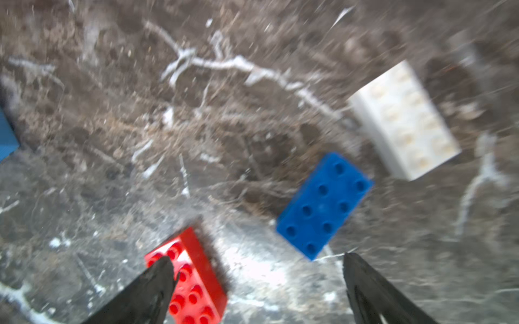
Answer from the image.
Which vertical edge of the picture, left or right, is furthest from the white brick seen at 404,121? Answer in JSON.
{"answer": "left"}

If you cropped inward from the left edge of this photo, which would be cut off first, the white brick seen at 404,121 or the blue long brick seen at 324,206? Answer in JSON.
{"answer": "the blue long brick"}

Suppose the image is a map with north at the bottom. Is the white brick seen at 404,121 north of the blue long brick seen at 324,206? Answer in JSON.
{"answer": "no"}

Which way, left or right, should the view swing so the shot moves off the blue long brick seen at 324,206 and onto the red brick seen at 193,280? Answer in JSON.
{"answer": "left"}

